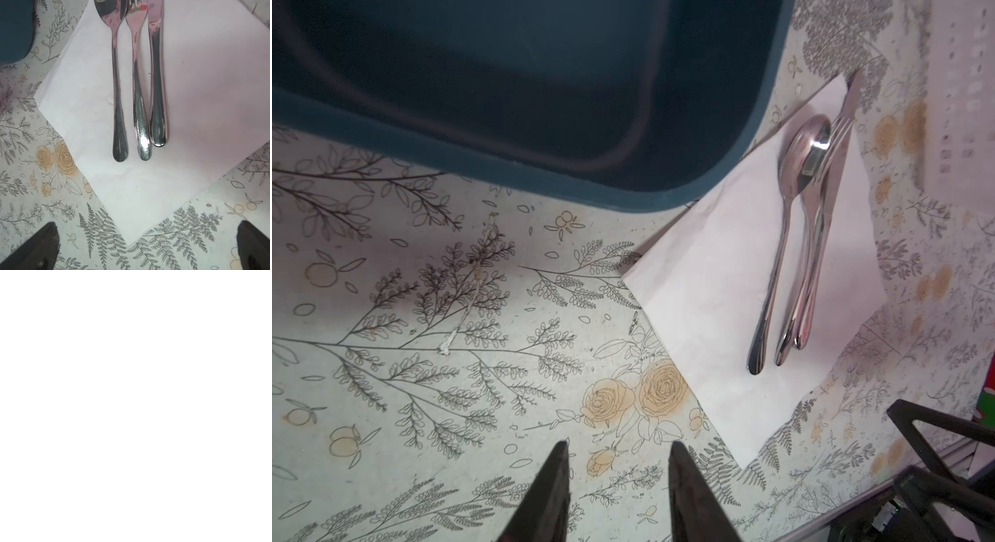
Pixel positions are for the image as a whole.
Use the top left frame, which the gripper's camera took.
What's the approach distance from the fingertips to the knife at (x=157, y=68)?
About 3.8 inches.
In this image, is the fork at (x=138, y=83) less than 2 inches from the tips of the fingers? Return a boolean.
False
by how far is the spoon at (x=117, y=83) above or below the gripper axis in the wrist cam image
Up: 1.8 inches.
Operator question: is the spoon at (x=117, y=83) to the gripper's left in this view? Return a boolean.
True
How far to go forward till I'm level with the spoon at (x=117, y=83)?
About 4.4 inches.
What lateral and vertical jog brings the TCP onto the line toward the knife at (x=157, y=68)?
Right: 0.4 inches and up: 2.4 inches.
